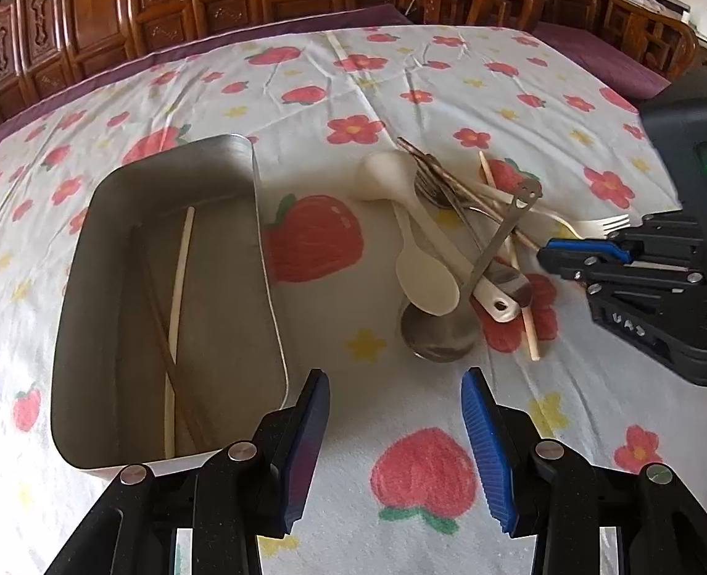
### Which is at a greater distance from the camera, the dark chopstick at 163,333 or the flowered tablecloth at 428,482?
The dark chopstick

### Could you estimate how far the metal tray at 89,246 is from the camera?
Around 198 millimeters

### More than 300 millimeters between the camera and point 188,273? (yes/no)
No

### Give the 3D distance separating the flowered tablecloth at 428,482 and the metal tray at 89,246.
Around 237 millimeters

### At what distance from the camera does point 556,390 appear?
Around 181 millimeters

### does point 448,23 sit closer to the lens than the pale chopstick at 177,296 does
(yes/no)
No

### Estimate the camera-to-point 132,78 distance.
Around 492 millimeters

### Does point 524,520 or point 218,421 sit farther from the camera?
Point 218,421

